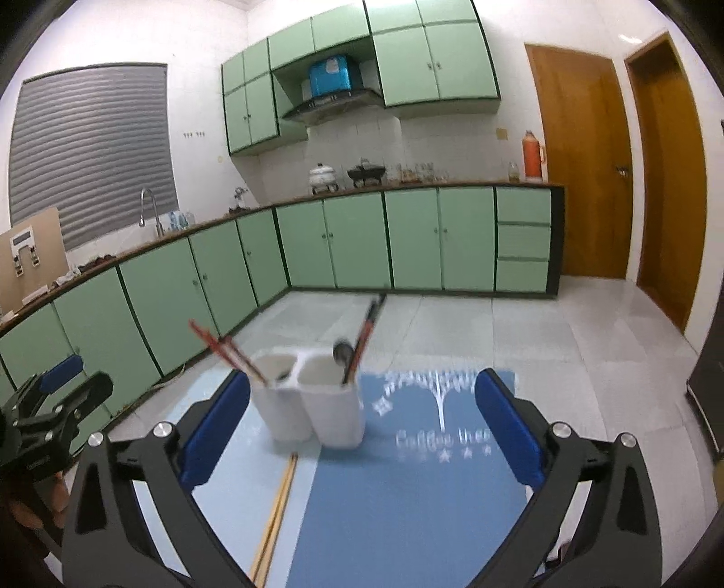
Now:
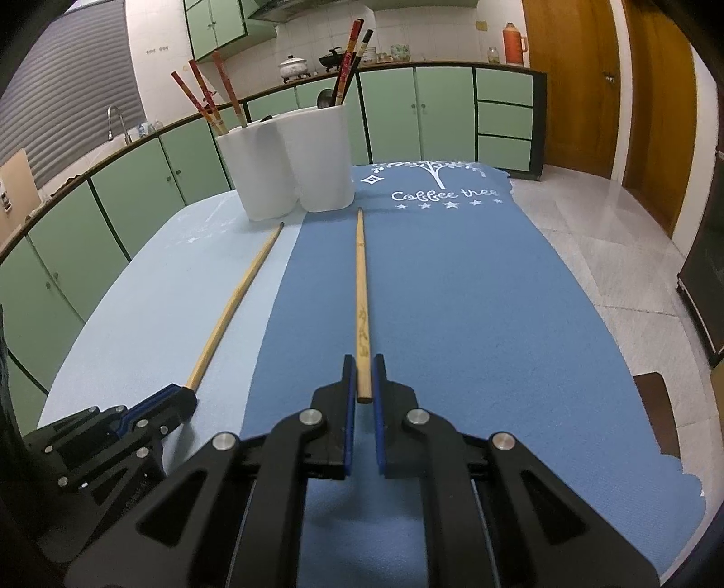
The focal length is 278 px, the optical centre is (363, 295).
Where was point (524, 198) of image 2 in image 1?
[539, 325]
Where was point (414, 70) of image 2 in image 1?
[438, 192]
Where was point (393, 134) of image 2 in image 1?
[415, 259]
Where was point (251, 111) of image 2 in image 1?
[280, 219]
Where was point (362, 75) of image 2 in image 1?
[388, 196]
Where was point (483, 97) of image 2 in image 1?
[503, 219]
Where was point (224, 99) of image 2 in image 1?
[256, 201]
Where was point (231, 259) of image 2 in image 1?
[260, 483]
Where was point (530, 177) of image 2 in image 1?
[546, 297]
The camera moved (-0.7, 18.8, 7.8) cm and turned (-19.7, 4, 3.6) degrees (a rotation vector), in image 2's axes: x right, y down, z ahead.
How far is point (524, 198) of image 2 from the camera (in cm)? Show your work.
Match in image 1: (539, 325)
Lens distortion: too large to triangulate
Depth by eye ≈ 133.2 cm
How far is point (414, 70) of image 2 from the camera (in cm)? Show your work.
Match in image 1: (438, 192)
Lens distortion: too large to triangulate
Depth by eye ≈ 124.9 cm
